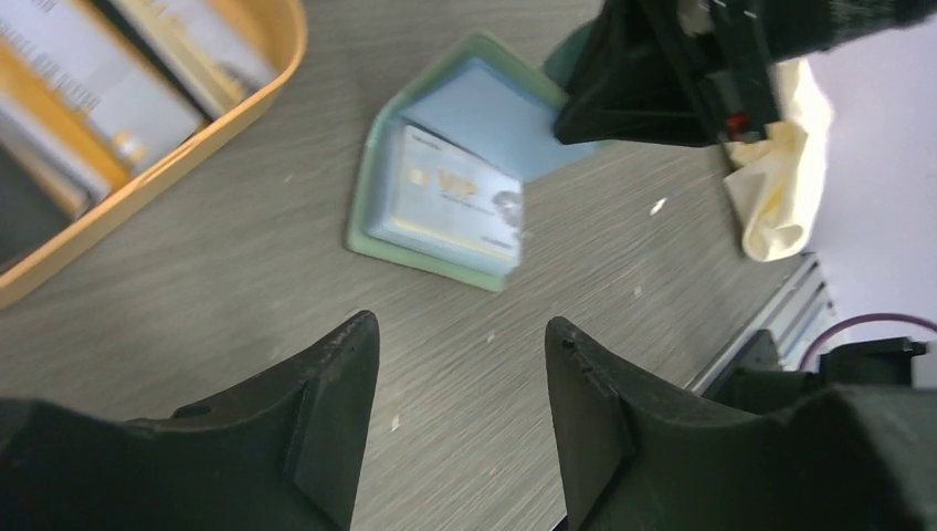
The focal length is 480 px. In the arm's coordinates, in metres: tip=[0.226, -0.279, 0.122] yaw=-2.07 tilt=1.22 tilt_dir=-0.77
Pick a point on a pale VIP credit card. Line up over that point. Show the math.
Pale VIP credit card: pixel (456, 199)
Going straight down, the gripper lands at: (332, 350)
Gap right in the picture ≈ 0.052 m
Gap up in the picture ≈ 0.082 m
Picture right, in the arm's axes = (cos(yaw), sin(yaw)) = (cos(-2.07), sin(-2.07)) = (-0.479, -0.878)
Picture up, in the arm's axes = (-sin(yaw), cos(yaw)) = (0.878, -0.479)
Move = gap right × picture right + gap up × picture up = 0.052 × (-0.479, -0.878) + 0.082 × (0.878, -0.479) = (0.047, -0.085) m
Target = tip + move = (0.226, -0.279) + (0.047, -0.085) = (0.273, -0.364) m
Distance to move = √(0.047² + (-0.085)²) = 0.097 m
Lined up to begin with (within 0.02 m)? 0.097 ≥ 0.02, so no
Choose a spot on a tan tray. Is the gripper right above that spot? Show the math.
Tan tray: pixel (274, 39)
Going straight down, the gripper lands at: (332, 350)
Gap right in the picture ≈ -0.049 m
Gap up in the picture ≈ 0.141 m
Picture right, in the arm's axes = (cos(yaw), sin(yaw)) = (cos(-2.07), sin(-2.07)) = (-0.479, -0.878)
Picture up, in the arm's axes = (-sin(yaw), cos(yaw)) = (0.878, -0.479)
Move = gap right × picture right + gap up × picture up = -0.049 × (-0.479, -0.878) + 0.141 × (0.878, -0.479) = (0.147, -0.025) m
Target = tip + move = (0.226, -0.279) + (0.147, -0.025) = (0.373, -0.304) m
Distance to move = √(0.147² + (-0.025)²) = 0.149 m
Lined up (within 0.02 m)? 0.149 ≥ 0.02, so no
